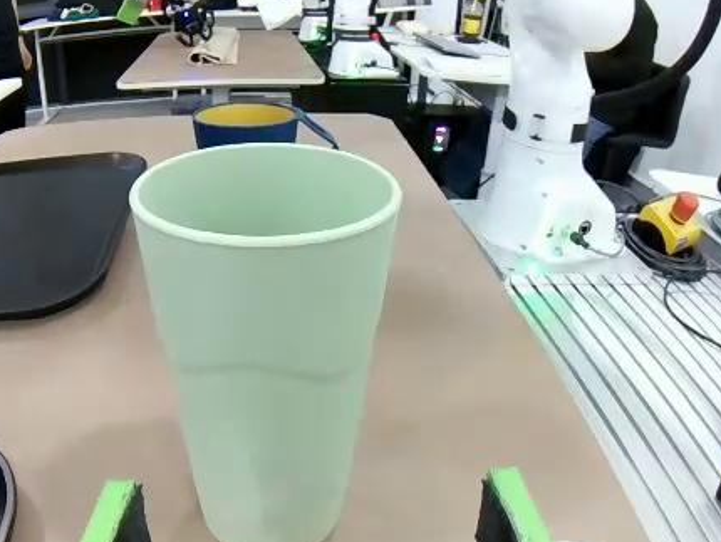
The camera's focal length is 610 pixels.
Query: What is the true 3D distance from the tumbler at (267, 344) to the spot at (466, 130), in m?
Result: 2.523 metres.
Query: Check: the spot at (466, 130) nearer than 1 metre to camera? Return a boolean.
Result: False
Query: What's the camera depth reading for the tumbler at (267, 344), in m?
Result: 0.175 metres.
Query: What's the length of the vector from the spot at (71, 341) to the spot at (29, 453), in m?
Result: 0.104 metres.
